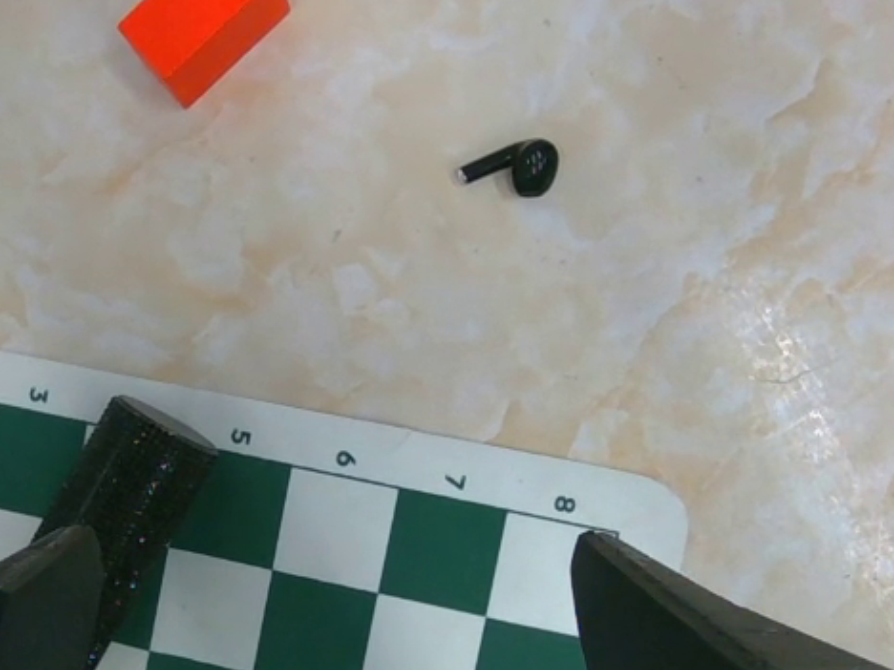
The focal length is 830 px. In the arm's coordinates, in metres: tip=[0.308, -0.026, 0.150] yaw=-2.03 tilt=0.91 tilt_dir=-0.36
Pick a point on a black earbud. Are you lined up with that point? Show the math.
Black earbud: at (526, 157)
Spot straight below the gripper: (379, 517)
Offset right in the image ≈ 0.049 m
Offset up in the image ≈ 0.116 m
Image right, in the arm's axes = (cos(yaw), sin(yaw)) = (cos(-2.03), sin(-2.03)) = (-0.443, -0.896)
Image up, in the arm's axes = (-sin(yaw), cos(yaw)) = (0.896, -0.443)
Move = offset right * image right + offset up * image up = 0.049 * (-0.443, -0.896) + 0.116 * (0.896, -0.443) = (0.082, -0.095) m
New position = tip + move = (0.308, -0.026) + (0.082, -0.095) = (0.390, -0.121) m
Length of the move = sqrt(0.082^2 + (-0.095)^2) = 0.125 m
Lined up (within 0.02 m)? 0.125 >= 0.02, so no
